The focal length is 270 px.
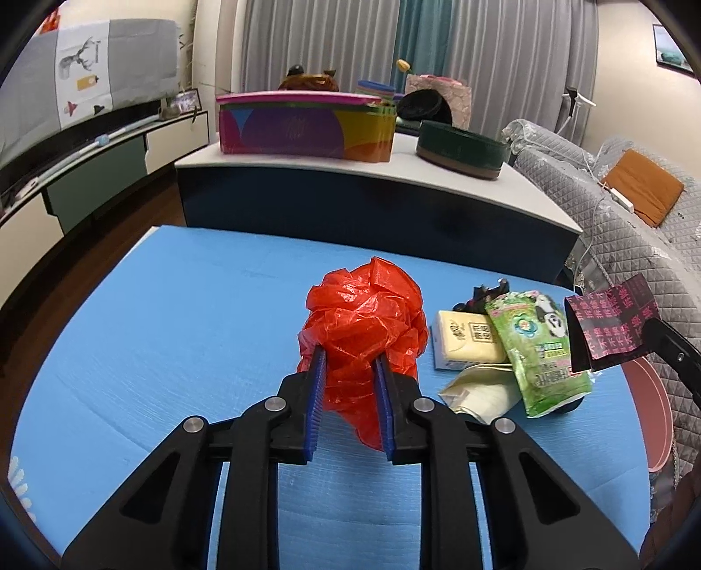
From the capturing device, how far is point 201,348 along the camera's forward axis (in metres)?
0.206

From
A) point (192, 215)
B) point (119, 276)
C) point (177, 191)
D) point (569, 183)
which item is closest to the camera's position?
point (119, 276)

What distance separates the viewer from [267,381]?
7.62 inches

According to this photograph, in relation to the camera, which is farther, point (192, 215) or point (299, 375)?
point (192, 215)

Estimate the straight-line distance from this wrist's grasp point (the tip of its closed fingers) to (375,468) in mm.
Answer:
92

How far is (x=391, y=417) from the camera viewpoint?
0.242 ft

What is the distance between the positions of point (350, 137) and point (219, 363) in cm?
27.9

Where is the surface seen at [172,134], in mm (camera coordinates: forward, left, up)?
(1044, 955, 809)

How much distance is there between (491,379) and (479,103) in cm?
214.0

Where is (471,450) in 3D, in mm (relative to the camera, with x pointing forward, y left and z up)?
(61, -35, -47)

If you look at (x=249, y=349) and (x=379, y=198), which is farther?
(x=379, y=198)

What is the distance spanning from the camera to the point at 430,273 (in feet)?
1.032

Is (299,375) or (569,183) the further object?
(569,183)

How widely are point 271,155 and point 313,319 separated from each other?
27.0cm

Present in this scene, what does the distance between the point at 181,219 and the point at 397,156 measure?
3.464ft

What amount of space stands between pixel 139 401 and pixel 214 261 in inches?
7.36

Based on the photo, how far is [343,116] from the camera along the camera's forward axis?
0.270 meters

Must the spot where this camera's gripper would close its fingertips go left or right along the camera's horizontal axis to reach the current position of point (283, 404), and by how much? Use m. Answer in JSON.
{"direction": "left", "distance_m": 0.020}

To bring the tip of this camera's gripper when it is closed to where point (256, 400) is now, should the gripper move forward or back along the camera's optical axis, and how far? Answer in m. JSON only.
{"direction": "forward", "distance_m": 0.050}

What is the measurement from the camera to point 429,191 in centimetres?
28.2

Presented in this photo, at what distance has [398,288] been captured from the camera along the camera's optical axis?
13.3cm

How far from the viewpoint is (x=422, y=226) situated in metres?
0.310

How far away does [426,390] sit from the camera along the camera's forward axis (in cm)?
20.0

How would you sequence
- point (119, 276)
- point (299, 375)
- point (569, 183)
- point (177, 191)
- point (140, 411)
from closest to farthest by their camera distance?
point (299, 375), point (140, 411), point (119, 276), point (569, 183), point (177, 191)

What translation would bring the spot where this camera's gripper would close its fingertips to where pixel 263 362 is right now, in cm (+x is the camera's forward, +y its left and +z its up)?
(7.6, 7.1, -2.8)

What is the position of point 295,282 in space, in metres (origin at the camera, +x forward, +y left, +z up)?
(0.280, 0.058, 0.003)

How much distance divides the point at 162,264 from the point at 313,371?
29.5 centimetres
